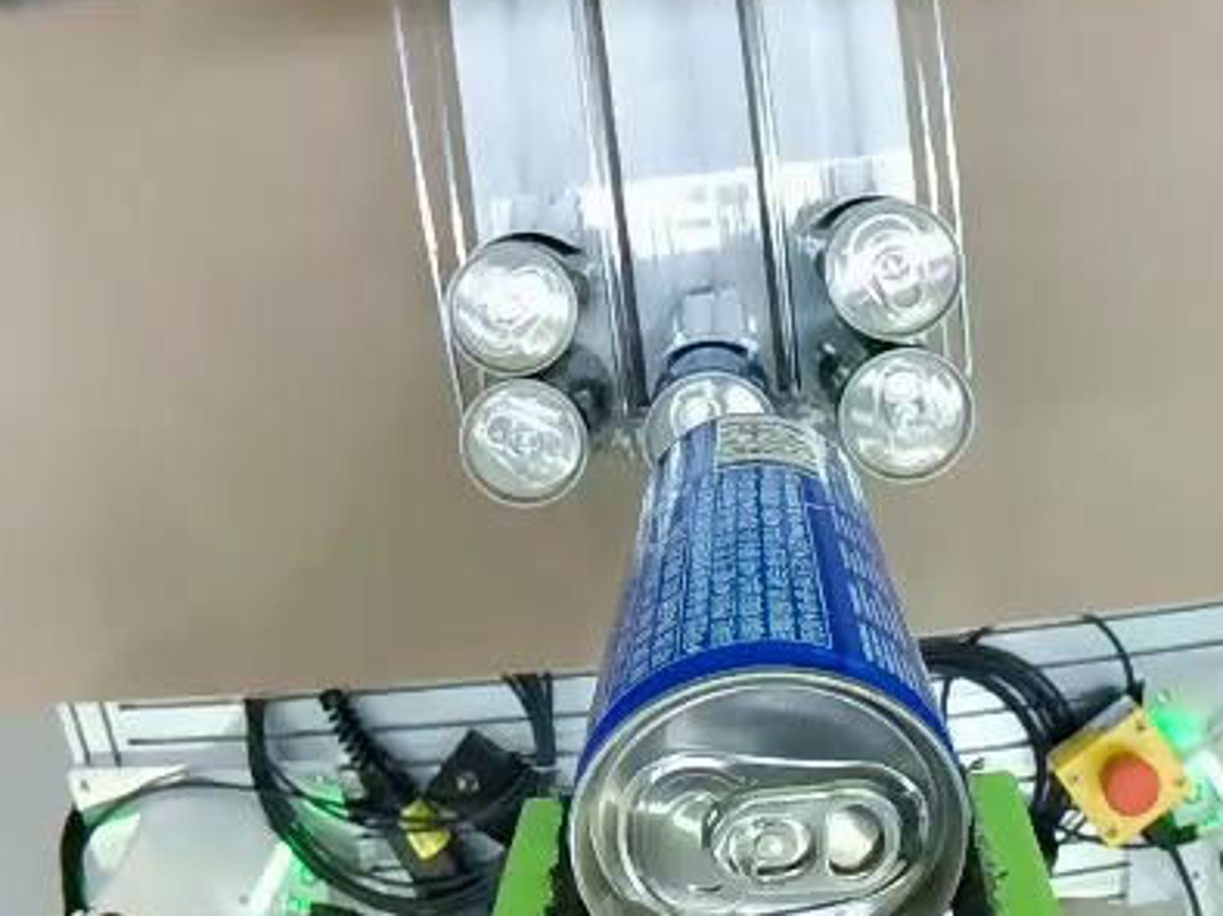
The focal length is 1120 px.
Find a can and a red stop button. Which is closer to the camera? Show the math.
Can: pixel (709, 380), depth ~ 41.8 cm
Red stop button: pixel (1131, 784), depth ~ 68.9 cm
Comparison: 41.8 < 68.9
Answer: can
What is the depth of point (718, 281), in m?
0.533
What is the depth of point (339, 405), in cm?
56.4
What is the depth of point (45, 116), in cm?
50.8
